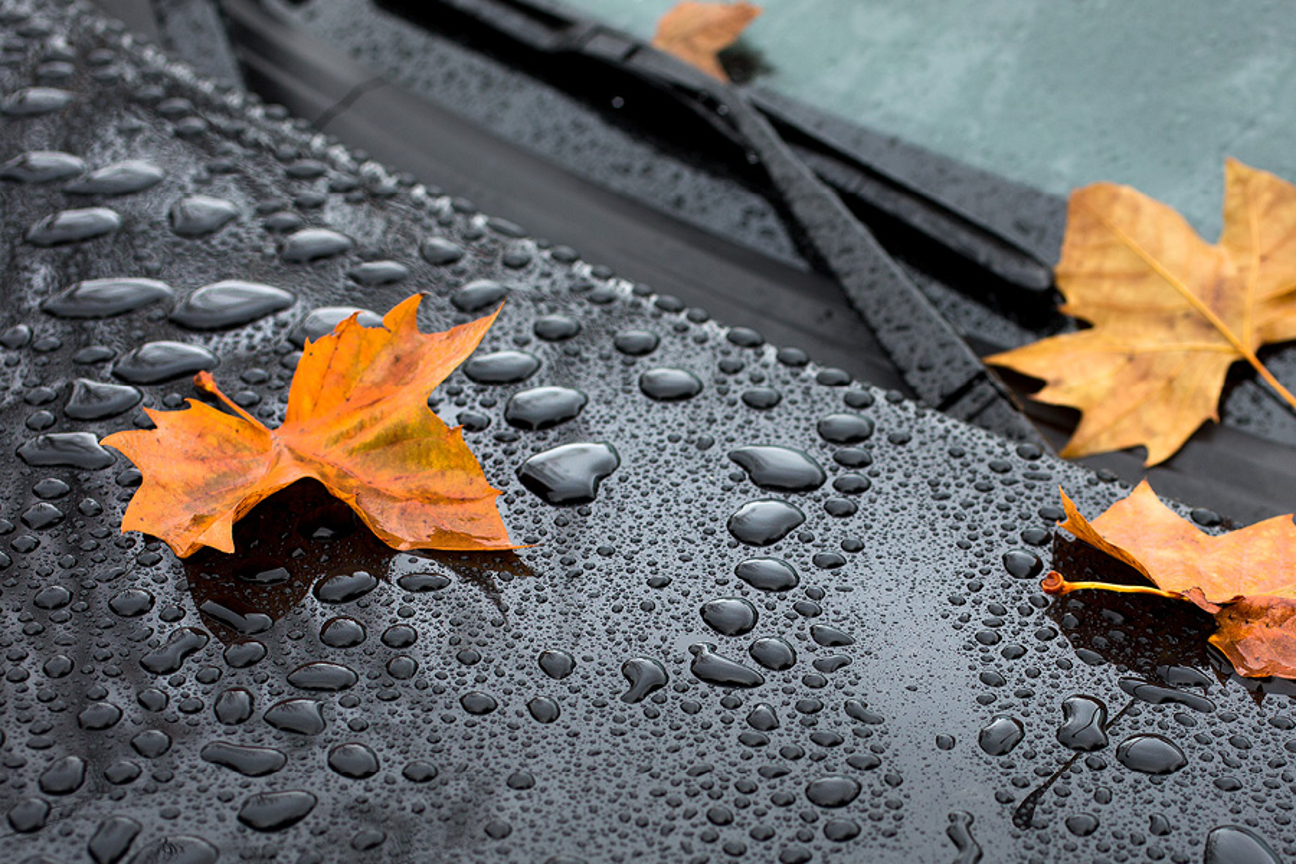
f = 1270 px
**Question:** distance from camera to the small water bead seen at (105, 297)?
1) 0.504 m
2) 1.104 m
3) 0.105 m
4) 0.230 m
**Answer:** 4

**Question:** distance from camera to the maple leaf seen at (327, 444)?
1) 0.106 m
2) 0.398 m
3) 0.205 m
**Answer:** 3

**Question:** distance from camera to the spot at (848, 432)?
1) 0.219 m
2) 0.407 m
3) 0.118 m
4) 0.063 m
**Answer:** 1

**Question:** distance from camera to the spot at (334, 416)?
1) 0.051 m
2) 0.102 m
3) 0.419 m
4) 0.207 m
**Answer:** 4

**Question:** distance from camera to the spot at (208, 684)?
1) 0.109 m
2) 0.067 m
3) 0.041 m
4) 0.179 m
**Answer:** 4

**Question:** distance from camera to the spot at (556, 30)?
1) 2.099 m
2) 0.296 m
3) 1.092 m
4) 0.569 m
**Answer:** 2

